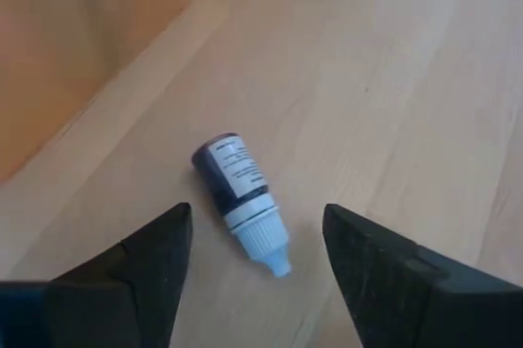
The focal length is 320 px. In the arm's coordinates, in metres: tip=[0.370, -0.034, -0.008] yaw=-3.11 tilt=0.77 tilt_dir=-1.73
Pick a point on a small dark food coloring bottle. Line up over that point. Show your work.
Small dark food coloring bottle: at (241, 197)
Going straight down, the gripper lands at: (257, 227)
Offset right in the image ≈ -0.009 m
Offset up in the image ≈ 0.005 m
Image right, in the arm's axes = (cos(yaw), sin(yaw)) = (cos(-3.11), sin(-3.11)) = (-1.000, -0.032)
Image up, in the arm's axes = (-sin(yaw), cos(yaw)) = (0.032, -1.000)
Move = offset right × image right + offset up × image up = -0.009 × (-1.000, -0.032) + 0.005 × (0.032, -1.000) = (0.009, -0.005) m
New position = tip + move = (0.370, -0.034) + (0.009, -0.005) = (0.379, -0.039) m
Length of the move = √(0.009² + (-0.005)²) = 0.010 m
Already lined up (within 0.02 m)? 0.010 < 0.02, so yes
